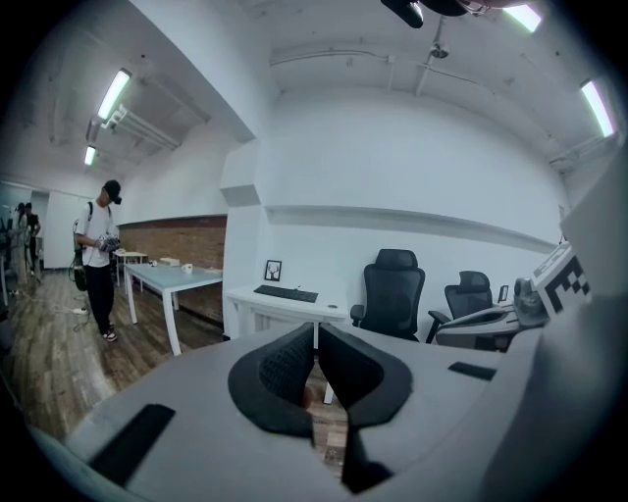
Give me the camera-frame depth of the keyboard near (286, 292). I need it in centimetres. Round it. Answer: ~98 centimetres.
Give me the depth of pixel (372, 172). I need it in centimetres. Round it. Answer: ~116 centimetres.
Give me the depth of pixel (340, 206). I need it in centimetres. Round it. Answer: ~120 centimetres.
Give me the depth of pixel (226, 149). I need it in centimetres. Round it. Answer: ~149 centimetres.
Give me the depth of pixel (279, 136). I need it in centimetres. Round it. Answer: ~131 centimetres.
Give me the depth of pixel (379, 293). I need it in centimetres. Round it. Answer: ~114 centimetres.
